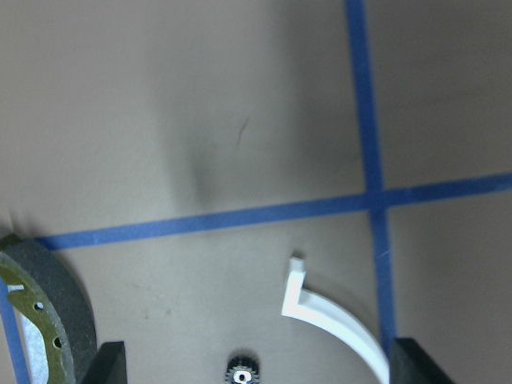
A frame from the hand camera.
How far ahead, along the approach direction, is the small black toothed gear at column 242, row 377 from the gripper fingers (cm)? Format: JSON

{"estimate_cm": 10.7}

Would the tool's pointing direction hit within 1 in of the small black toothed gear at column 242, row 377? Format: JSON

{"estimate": false}

